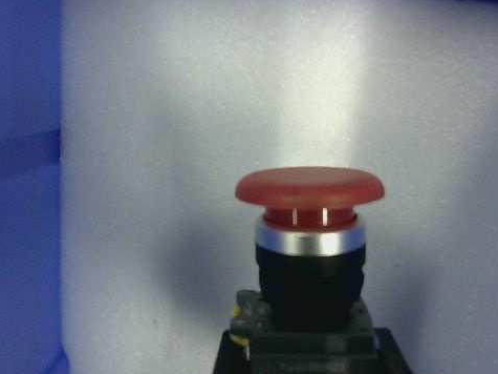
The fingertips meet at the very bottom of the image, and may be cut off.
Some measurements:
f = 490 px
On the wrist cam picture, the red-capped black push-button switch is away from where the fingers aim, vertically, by 4.4 cm up.
